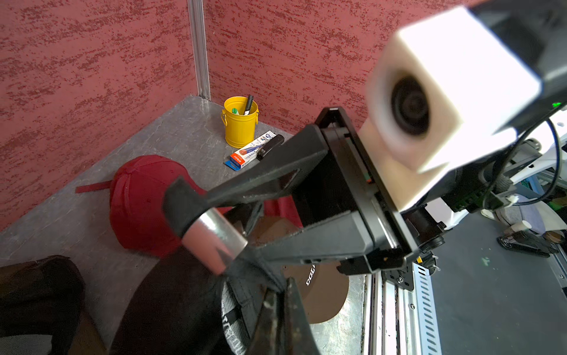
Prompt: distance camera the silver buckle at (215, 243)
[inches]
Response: 3.3 inches

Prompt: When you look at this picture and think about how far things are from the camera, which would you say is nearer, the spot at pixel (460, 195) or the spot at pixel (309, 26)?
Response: the spot at pixel (460, 195)

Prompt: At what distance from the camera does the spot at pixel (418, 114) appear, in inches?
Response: 2.4 inches

